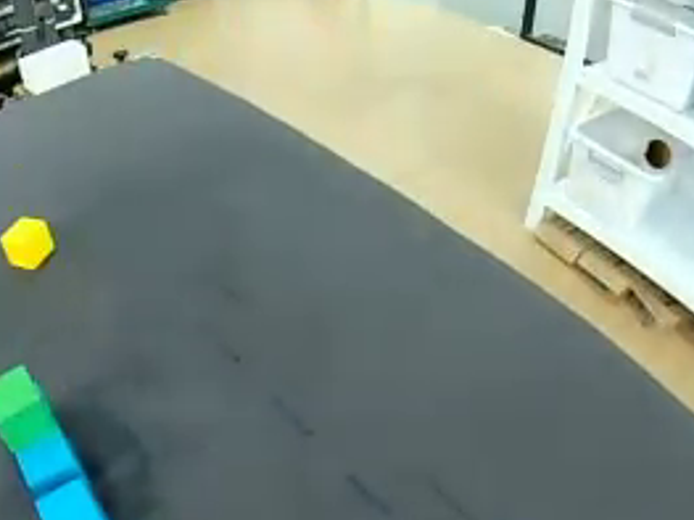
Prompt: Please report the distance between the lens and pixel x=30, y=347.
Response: 13.8 inches

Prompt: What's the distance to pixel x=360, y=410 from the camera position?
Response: 12.8 inches

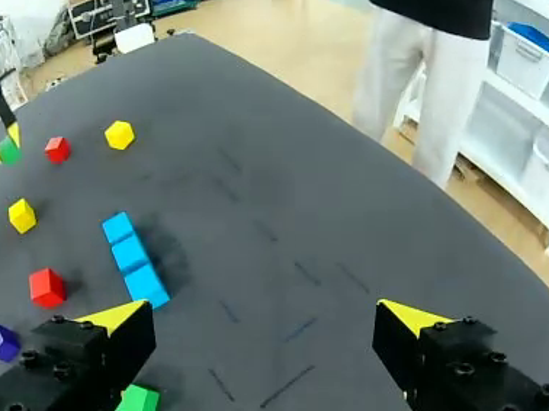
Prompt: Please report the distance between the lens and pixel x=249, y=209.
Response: 13.8 inches

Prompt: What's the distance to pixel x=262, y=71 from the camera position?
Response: 22.0 inches

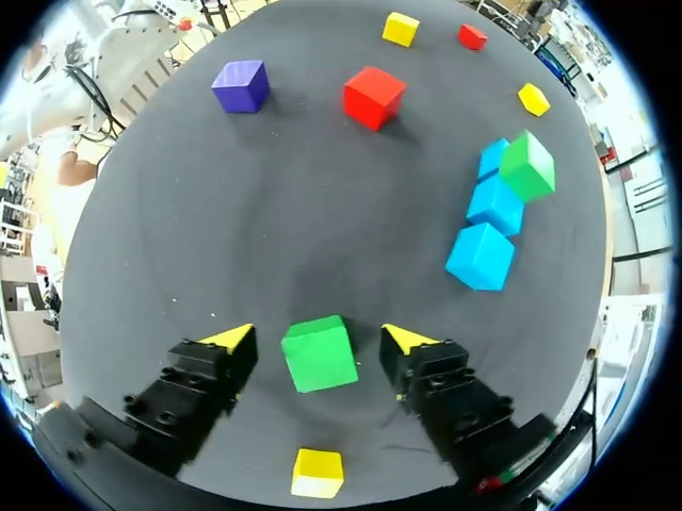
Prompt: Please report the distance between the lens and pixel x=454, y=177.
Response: 5.4 inches

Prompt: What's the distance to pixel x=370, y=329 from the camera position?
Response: 4.9 inches

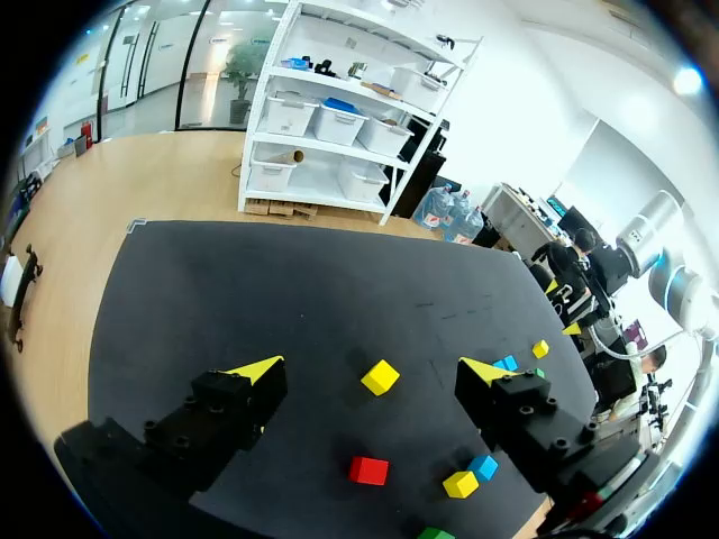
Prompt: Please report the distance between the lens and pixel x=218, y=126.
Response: 82.7 inches

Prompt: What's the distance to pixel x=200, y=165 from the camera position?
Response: 60.6 inches

